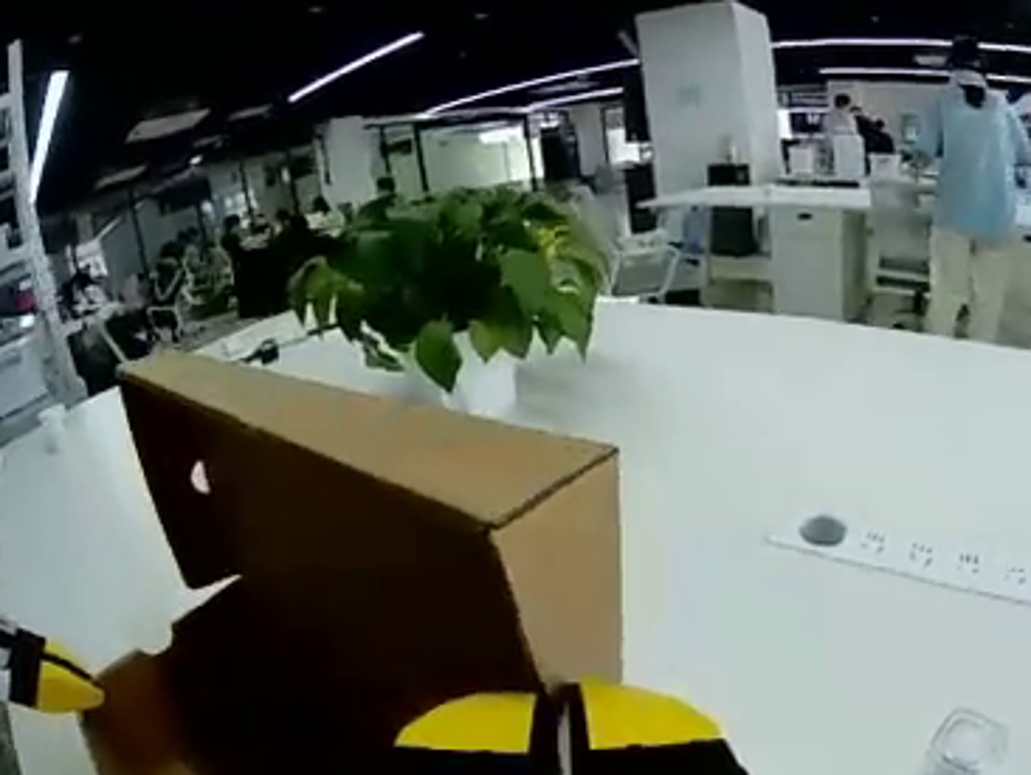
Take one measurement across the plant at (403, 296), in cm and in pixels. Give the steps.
True size ≈ 37.9 cm
Endpoints: (295, 311), (600, 271)
Size in pixels = sqrt((600 - 295)^2 + (311 - 271)^2) = 308 px
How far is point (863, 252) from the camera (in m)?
2.780
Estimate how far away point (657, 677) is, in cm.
35.0
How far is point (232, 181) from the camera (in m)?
5.266
